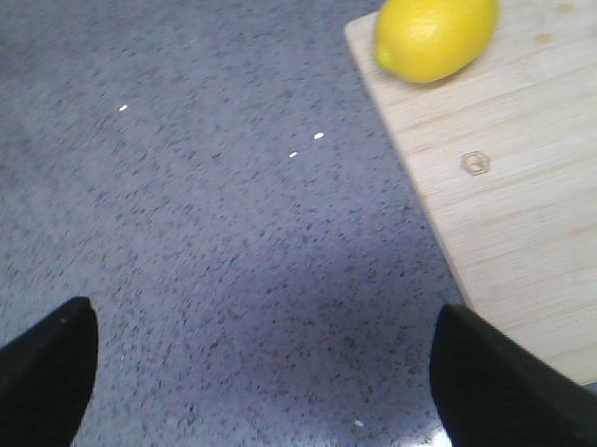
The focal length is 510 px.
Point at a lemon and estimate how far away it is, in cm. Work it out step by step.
Location: (436, 23)
Edges: (375, 25), (495, 25)
Size in pixels = 495 - 375 = 120 px
True size ≈ 7.2 cm
Depth = focal length * true size / size in pixels = 510 * 7.2 / 120 = 30.6 cm
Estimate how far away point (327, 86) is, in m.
0.391
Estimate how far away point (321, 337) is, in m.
0.329
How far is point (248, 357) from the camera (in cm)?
33.2
